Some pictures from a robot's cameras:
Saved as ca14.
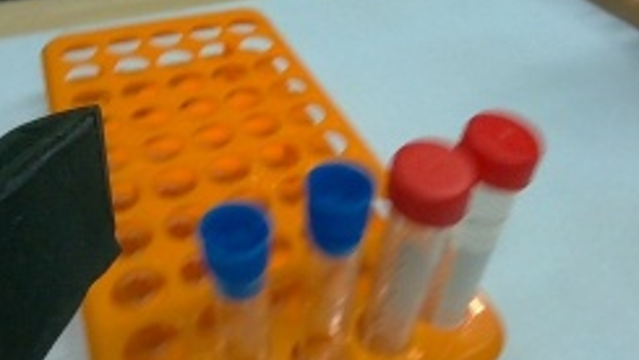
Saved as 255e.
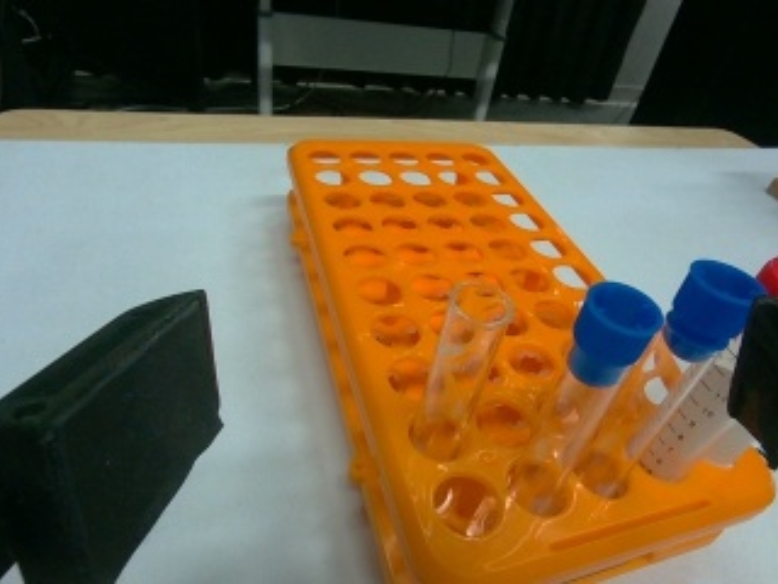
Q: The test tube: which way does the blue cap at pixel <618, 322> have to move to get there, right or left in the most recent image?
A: left
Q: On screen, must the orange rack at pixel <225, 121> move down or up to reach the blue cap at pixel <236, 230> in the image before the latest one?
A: down
